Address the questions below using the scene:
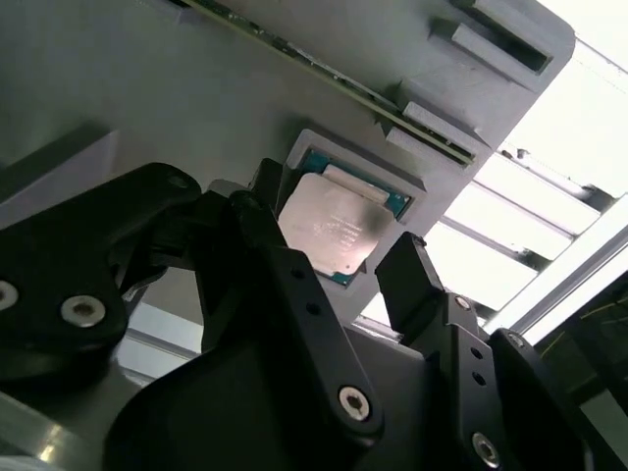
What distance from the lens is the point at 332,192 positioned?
6.21 inches

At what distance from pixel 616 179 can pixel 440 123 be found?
0.332 ft

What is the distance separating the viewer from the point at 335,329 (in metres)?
0.08

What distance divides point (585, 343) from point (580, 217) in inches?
52.84

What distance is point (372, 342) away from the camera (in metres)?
0.09

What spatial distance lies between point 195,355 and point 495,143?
20.8 cm

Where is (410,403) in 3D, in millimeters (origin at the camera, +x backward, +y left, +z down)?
(-76, -19, 34)

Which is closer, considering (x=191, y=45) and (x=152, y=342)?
(x=191, y=45)

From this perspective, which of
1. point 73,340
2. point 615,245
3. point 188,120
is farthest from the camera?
point 615,245

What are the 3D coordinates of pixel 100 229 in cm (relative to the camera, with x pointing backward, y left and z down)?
(-7.6, 4.2, -0.1)

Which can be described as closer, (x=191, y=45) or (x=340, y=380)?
(x=340, y=380)

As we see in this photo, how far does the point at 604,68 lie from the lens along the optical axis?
147mm

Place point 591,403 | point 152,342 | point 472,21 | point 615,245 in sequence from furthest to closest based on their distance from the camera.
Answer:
point 591,403 > point 152,342 > point 615,245 > point 472,21

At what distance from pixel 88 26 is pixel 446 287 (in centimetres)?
19.9

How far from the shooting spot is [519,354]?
102 millimetres

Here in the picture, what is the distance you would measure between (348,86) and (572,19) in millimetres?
90

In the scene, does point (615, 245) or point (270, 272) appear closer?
point (270, 272)

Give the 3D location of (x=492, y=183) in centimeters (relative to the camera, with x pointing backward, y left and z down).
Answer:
(-17.5, -8.1, -2.3)

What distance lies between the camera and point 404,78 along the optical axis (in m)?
0.15

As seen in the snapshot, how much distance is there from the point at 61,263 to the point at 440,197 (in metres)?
0.15

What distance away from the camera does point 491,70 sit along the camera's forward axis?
142mm

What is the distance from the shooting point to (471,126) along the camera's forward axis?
0.505ft

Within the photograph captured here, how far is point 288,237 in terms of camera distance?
0.17m
